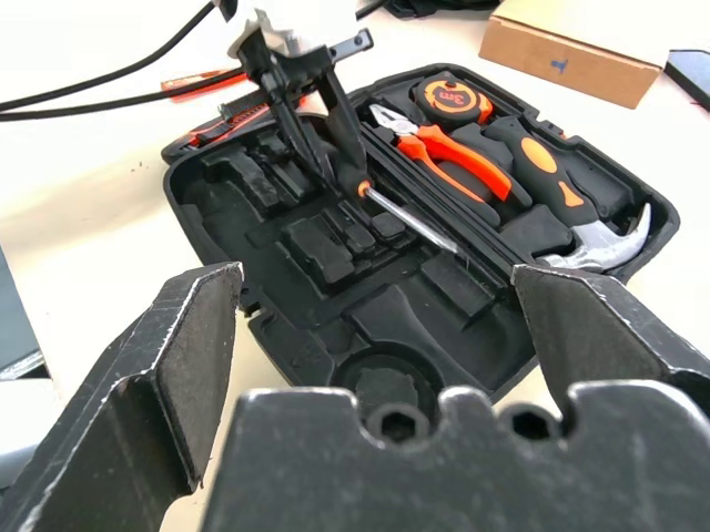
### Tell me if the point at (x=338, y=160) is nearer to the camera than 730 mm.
Yes.

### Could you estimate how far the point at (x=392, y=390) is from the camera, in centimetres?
22.5

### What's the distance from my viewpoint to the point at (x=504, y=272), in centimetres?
26.2

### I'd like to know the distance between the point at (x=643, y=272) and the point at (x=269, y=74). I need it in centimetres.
28.5

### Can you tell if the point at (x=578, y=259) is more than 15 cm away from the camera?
Yes.

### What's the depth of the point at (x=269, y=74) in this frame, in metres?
0.261

